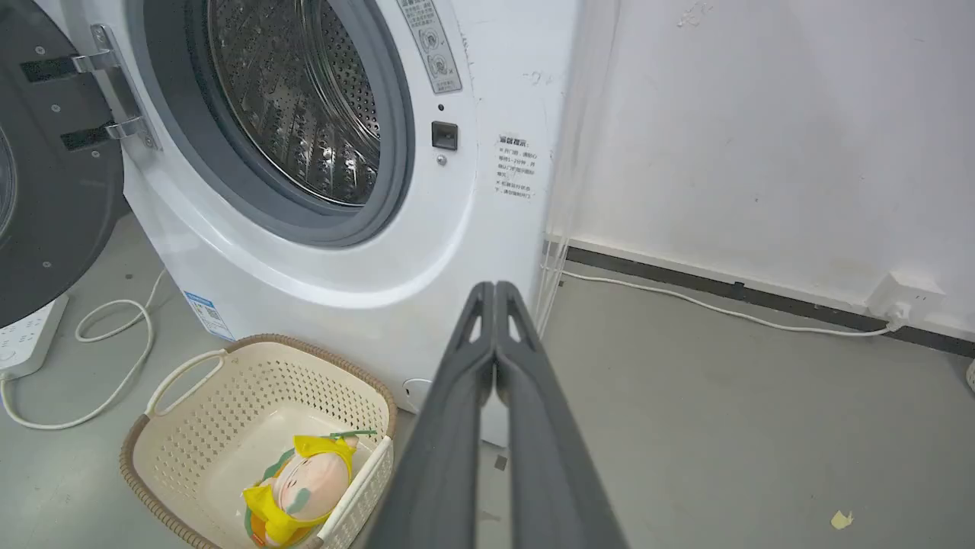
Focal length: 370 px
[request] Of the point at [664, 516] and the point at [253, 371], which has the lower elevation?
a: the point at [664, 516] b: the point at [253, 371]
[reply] a: the point at [664, 516]
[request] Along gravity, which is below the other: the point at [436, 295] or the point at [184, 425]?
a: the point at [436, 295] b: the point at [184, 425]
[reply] b: the point at [184, 425]
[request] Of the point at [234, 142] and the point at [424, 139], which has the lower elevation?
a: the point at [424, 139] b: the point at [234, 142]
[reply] b: the point at [234, 142]
